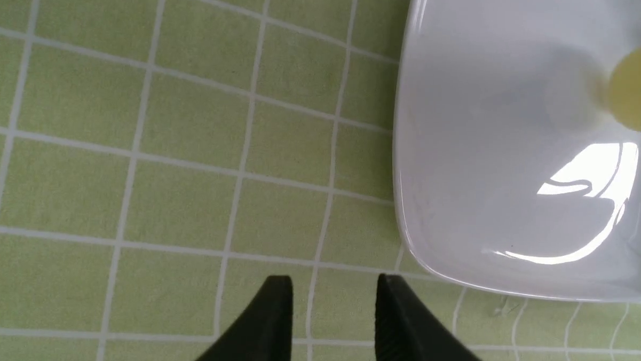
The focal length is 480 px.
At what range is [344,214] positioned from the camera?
260mm

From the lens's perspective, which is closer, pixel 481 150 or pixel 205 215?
pixel 205 215

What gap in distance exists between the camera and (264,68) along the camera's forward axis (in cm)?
24.3

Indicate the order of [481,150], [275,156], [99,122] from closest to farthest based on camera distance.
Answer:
[99,122] < [275,156] < [481,150]

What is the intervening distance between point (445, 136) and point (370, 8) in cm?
8.4

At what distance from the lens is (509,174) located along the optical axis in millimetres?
304

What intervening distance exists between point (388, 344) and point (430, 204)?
18.6 centimetres

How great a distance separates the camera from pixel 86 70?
0.210 meters

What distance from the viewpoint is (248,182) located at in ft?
0.783

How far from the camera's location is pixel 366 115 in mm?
267

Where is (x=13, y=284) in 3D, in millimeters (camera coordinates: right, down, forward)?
(-126, 43, 198)

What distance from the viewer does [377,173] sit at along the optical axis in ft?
0.883

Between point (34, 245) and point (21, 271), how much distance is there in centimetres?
1.2

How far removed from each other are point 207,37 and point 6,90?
0.289ft

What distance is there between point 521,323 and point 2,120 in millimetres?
305

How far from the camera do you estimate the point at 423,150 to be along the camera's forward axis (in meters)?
0.277

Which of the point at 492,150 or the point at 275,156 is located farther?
the point at 492,150

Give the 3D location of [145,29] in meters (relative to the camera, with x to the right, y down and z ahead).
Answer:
(-0.080, -0.069, 0.220)

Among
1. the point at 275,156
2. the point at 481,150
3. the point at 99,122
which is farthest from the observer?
the point at 481,150

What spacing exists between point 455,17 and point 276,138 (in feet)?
0.438

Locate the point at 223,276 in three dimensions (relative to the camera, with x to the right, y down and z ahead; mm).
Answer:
(-47, 47, 233)

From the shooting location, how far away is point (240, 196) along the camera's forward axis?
0.777 feet

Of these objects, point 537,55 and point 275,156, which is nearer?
point 275,156
